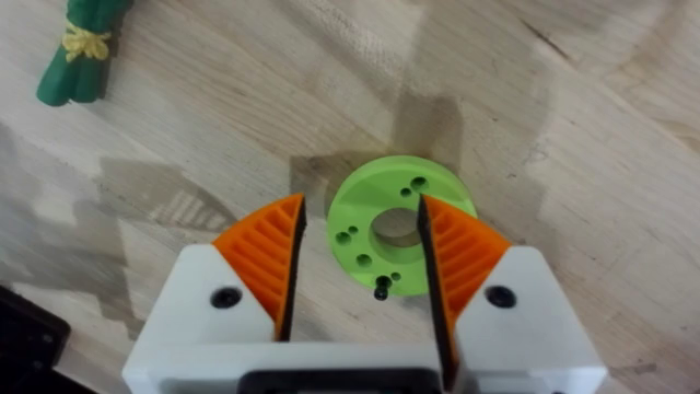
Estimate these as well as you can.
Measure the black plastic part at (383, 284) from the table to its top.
2.9 centimetres.
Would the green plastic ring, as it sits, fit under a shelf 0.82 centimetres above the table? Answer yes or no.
No.
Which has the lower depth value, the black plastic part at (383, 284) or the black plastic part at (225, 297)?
The black plastic part at (225, 297).
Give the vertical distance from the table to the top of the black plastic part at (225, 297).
15.4 centimetres.
